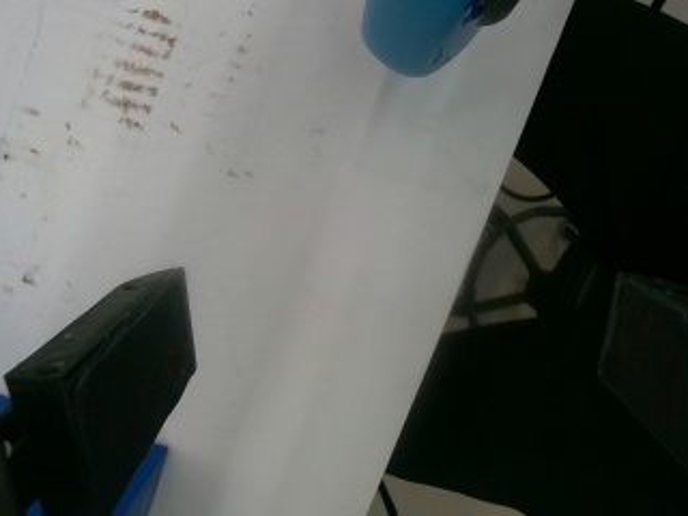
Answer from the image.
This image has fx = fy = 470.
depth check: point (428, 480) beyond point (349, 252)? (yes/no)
Yes

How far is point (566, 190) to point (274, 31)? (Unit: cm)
38.1

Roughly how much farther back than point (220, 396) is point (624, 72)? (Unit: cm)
12.7

